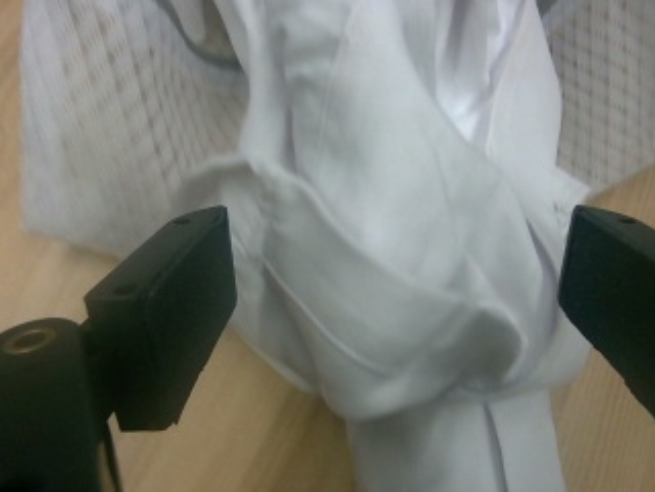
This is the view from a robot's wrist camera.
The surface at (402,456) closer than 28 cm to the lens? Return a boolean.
True

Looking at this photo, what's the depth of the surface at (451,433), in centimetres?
11.0

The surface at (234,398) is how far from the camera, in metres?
0.145

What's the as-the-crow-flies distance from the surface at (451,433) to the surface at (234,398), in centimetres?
7.0

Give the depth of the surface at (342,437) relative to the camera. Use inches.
5.7

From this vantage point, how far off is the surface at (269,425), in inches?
5.7

